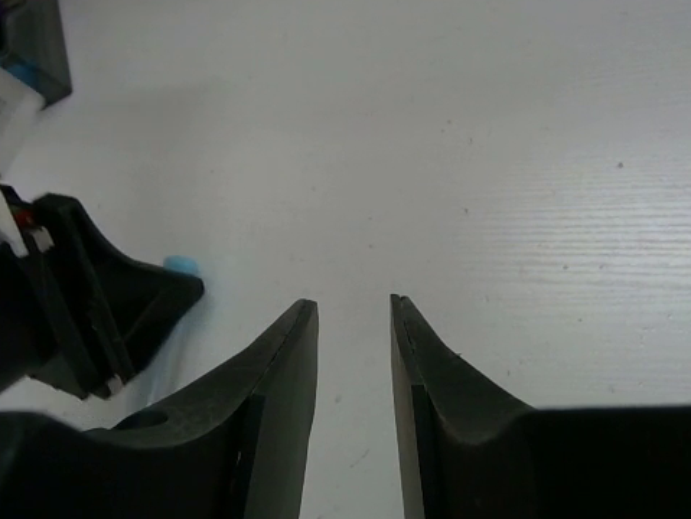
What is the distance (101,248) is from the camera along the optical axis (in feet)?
0.884

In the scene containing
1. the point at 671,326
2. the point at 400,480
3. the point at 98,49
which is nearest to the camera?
the point at 671,326

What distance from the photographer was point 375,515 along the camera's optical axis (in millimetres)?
303

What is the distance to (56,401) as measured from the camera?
0.397 m

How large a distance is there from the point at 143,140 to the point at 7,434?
42.5 centimetres

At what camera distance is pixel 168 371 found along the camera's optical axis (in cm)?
37.0

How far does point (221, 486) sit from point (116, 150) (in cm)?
42.0

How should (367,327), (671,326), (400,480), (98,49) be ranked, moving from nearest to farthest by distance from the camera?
(671,326)
(400,480)
(367,327)
(98,49)

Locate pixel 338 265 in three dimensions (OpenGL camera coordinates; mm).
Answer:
(-4, -4, -345)

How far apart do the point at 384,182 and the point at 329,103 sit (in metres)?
0.072

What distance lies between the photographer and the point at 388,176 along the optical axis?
13.65 inches

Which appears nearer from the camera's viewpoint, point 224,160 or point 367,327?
point 367,327

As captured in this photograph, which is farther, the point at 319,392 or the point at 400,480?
the point at 319,392

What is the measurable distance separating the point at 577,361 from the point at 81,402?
313 millimetres

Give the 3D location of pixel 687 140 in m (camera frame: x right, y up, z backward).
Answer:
(0.181, 0.063, -0.289)

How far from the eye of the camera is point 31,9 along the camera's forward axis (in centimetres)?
46.1

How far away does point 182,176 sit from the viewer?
40.5cm

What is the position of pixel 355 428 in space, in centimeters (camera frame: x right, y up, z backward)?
(0.6, -9.3, -31.8)

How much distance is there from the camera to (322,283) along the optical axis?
34.6 centimetres

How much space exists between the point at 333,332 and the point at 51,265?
0.500ft

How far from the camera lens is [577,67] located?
1.049ft

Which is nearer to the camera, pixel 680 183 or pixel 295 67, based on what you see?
pixel 680 183

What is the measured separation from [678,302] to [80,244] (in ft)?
0.930
